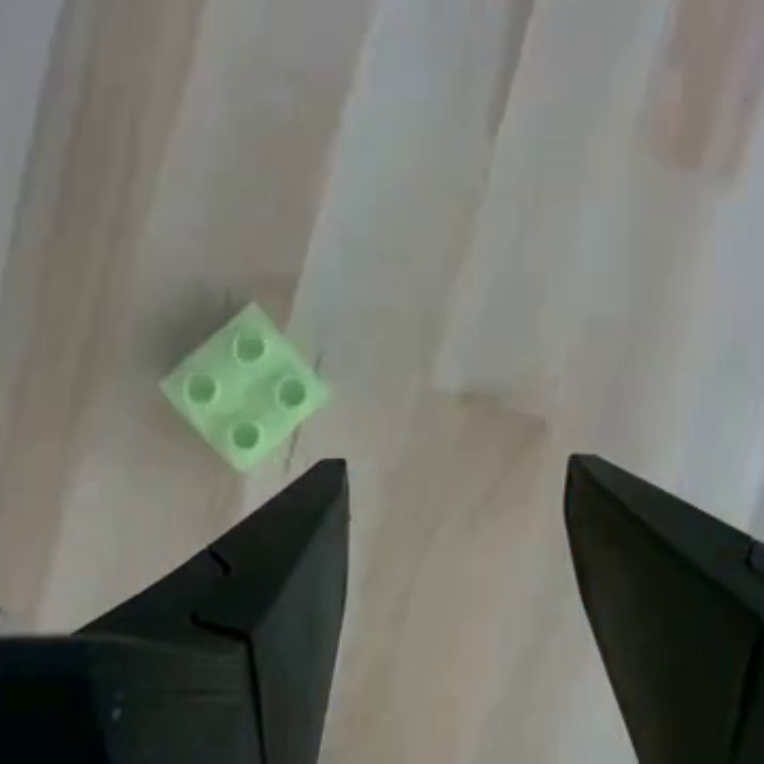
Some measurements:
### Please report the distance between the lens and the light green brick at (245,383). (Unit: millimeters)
Maybe 179 millimeters.

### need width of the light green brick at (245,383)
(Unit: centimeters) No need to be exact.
I'd estimate 3 centimeters.

